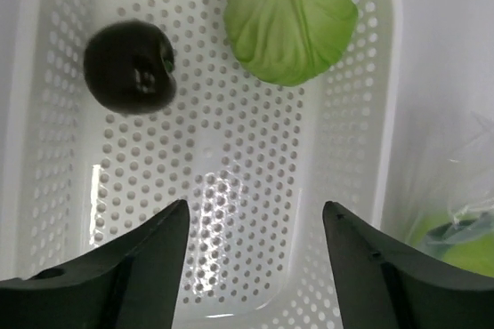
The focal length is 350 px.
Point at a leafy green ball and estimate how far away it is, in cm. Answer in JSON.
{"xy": [290, 16], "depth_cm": 22.9}
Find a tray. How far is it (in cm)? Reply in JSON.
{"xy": [368, 83], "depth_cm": 27.6}
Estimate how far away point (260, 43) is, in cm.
23.8
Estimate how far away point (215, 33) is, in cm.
29.3
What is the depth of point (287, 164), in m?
0.323
